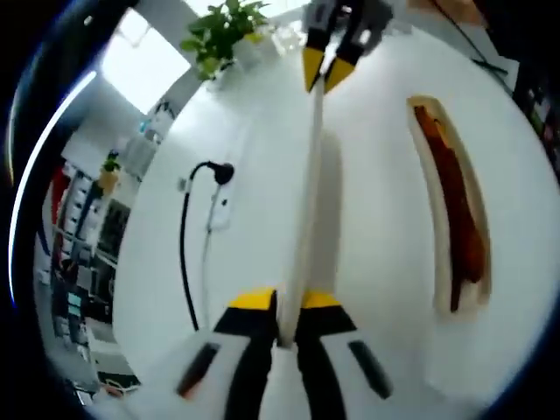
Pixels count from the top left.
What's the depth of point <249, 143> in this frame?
29.4 cm
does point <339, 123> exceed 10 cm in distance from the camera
Yep
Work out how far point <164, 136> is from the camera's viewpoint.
215.5 cm
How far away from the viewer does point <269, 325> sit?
6.9 cm
